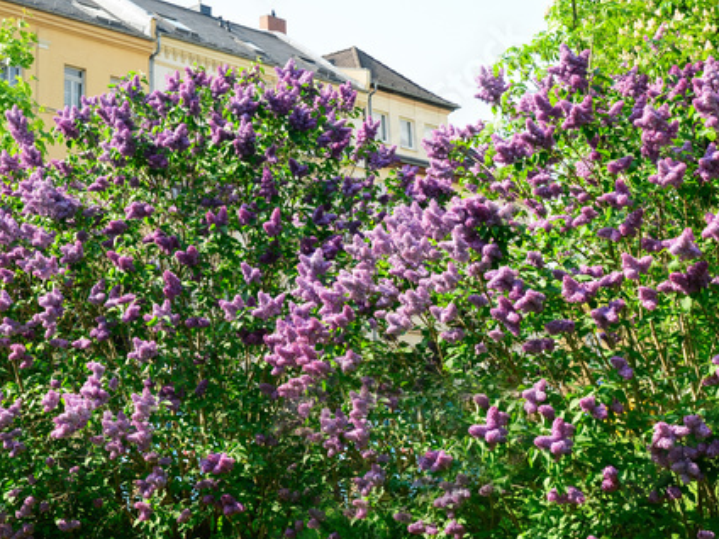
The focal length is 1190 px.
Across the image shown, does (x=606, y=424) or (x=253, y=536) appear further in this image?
(x=253, y=536)

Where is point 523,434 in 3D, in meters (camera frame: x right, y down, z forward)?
(0.80, 0.82, 6.15)

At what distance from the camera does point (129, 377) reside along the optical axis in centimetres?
746

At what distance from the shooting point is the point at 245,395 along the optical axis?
7355 mm

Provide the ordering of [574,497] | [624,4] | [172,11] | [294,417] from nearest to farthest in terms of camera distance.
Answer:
1. [574,497]
2. [294,417]
3. [624,4]
4. [172,11]

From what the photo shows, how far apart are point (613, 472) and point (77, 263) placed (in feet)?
12.2

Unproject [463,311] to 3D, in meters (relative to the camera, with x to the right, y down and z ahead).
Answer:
(0.55, 0.22, 6.56)

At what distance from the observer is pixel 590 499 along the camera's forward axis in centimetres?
607

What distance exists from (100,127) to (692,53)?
195 inches

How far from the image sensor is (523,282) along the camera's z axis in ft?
20.6

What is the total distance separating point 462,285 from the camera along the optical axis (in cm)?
654

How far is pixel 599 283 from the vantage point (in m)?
6.16

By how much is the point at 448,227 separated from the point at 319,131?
197 centimetres

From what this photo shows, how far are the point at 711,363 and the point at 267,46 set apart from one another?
40.2 m

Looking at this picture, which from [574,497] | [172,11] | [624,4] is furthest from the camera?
[172,11]

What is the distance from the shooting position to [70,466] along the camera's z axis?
7.46 metres

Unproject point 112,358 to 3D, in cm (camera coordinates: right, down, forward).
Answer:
(-159, 57, 759)

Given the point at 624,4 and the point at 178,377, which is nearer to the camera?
the point at 178,377

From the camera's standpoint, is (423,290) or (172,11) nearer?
(423,290)

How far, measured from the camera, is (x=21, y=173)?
8.41 m

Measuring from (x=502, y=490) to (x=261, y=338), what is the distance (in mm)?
1872

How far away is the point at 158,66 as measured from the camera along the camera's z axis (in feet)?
121

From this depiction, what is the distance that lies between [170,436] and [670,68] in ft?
12.1
